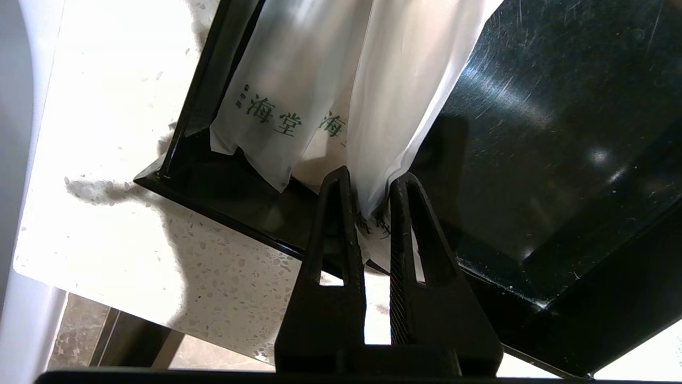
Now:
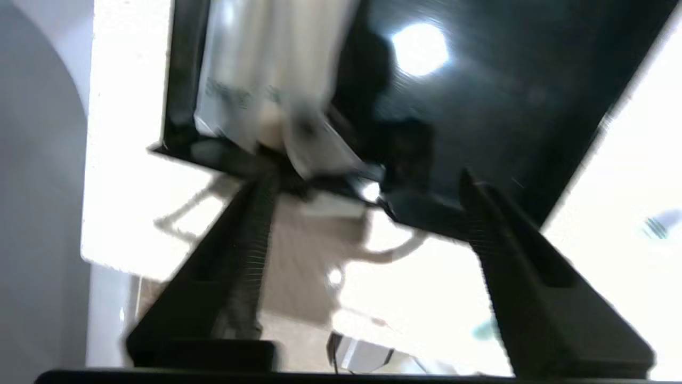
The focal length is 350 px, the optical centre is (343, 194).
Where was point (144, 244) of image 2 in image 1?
[106, 270]
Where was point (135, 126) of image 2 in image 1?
[119, 124]
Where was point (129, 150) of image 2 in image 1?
[104, 153]
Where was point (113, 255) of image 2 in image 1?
[59, 276]
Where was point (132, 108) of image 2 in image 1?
[118, 98]
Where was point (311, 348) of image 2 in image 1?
hidden
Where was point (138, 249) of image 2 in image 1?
[96, 275]
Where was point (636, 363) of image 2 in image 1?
on the gripper
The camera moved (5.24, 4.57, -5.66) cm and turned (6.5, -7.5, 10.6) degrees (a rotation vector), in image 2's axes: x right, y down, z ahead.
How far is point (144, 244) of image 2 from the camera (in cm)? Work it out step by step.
Match in image 1: (106, 270)
Lens distortion: small
With the camera's turn undone = (106, 270) rotated by (-6.5, 7.5, -10.6) degrees = (181, 343)
Shift in y = 343 - 244 = 99 px
Pixels from centre = 343 - 194 = 149 px
Depth = (focal length * move down - pixels from centre * move ahead) / shift = (350 * 4.57 - 149 * (-5.66)) / 99 = (1599.5 - (-843.34)) / 99 = 2442.84 / 99 = 24.7 cm
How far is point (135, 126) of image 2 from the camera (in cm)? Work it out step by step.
Match in image 1: (119, 124)
Lens distortion: small
With the camera's turn undone = (119, 124) rotated by (-6.5, 7.5, -10.6) degrees = (176, 203)
Shift in y = 203 - 126 = 77 px
Pixels from centre = 203 - 194 = 9 px
Depth = (focal length * move down - pixels from centre * move ahead) / shift = (350 * 4.57 - 9 * (-5.66)) / 77 = (1599.5 - (-50.94)) / 77 = 1650.44 / 77 = 21.4 cm
